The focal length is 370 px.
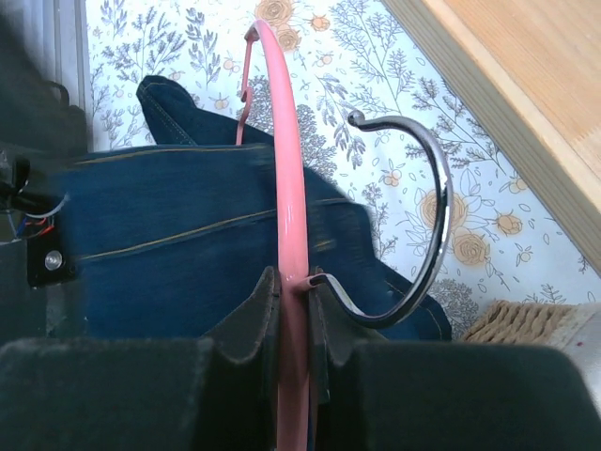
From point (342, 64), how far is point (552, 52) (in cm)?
19.2

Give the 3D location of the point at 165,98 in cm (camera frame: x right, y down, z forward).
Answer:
(-11.4, -11.1, 31.1)

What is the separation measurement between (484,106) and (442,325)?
0.614ft

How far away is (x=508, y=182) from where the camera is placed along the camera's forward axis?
320 millimetres

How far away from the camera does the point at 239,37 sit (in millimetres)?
401

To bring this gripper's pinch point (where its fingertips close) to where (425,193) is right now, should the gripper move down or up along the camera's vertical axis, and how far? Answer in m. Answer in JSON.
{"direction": "up", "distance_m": 0.052}

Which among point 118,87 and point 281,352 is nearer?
point 281,352

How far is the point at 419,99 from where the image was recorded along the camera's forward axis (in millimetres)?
350

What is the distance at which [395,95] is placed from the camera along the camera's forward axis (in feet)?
1.165

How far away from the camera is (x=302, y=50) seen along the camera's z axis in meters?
0.384

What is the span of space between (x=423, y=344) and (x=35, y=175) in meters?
0.403

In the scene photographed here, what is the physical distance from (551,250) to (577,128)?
0.110 metres

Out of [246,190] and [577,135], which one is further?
[577,135]

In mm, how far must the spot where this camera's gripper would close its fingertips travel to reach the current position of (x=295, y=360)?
37

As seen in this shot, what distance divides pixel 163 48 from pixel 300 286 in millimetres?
397

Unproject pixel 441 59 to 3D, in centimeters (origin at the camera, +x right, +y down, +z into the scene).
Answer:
(12.9, -15.5, 33.5)

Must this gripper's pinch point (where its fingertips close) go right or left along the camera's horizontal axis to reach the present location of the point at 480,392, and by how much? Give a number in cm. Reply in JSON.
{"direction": "right", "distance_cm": 1.7}

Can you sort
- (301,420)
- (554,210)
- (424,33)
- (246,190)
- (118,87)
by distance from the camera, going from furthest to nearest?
(118,87), (424,33), (554,210), (246,190), (301,420)

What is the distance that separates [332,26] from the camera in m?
0.384

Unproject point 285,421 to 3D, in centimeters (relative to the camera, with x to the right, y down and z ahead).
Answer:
(-0.5, 6.1, 11.8)

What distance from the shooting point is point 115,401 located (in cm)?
3.1

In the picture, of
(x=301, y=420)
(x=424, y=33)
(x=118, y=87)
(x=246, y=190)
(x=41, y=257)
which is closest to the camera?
(x=301, y=420)

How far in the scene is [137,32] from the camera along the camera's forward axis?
1.404 feet

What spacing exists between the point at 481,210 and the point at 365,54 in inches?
7.55

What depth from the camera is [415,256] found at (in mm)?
321

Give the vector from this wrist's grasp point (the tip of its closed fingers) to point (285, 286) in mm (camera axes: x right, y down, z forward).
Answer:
(-4, 1, -19)
